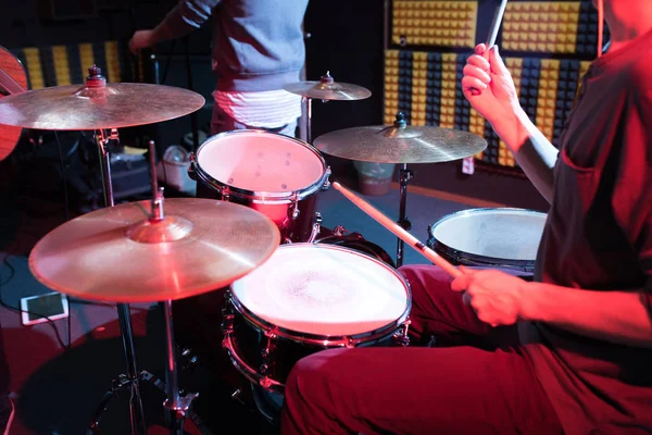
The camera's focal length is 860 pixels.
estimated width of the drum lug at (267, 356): 2cm
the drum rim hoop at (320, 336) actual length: 31cm
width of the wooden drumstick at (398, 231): 2cm
